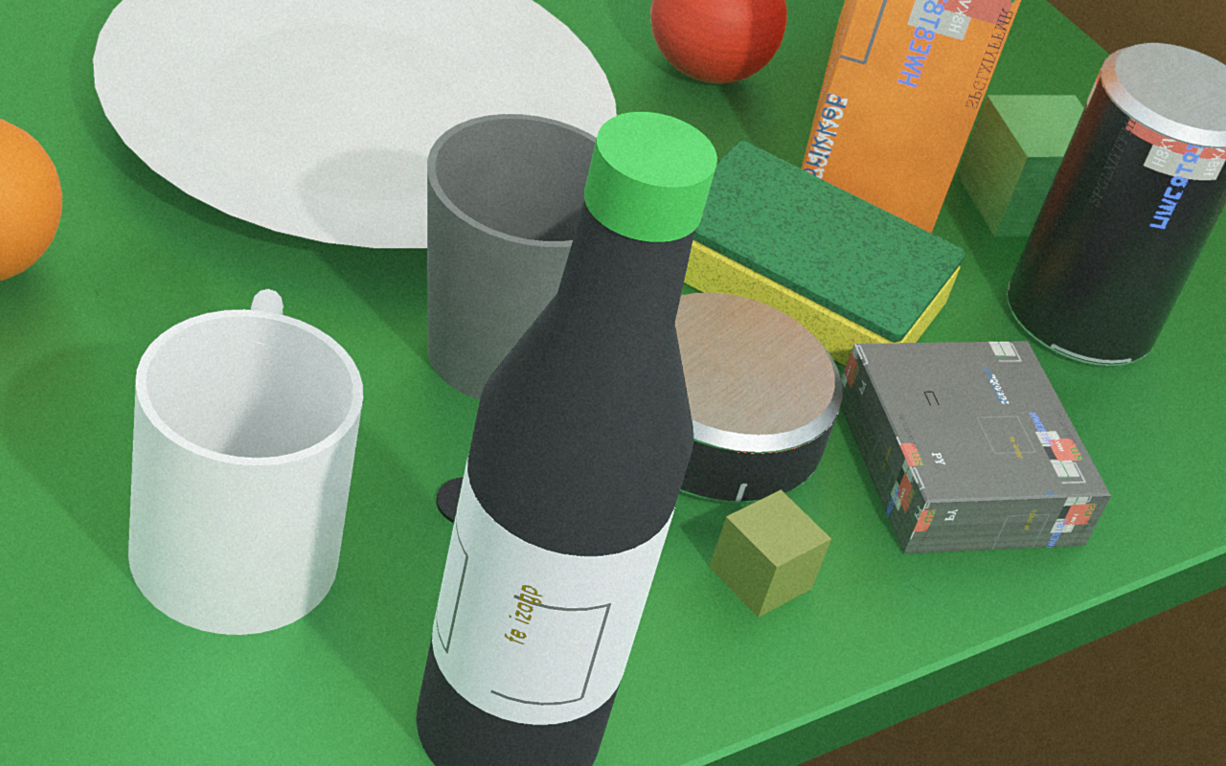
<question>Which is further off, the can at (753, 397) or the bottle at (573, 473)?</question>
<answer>The can.</answer>
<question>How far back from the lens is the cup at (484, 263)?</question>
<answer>Roughly 69.3 centimetres.</answer>
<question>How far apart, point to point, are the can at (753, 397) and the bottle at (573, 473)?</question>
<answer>Roughly 21.1 centimetres.</answer>
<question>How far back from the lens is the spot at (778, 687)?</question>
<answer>Roughly 67.3 centimetres.</answer>
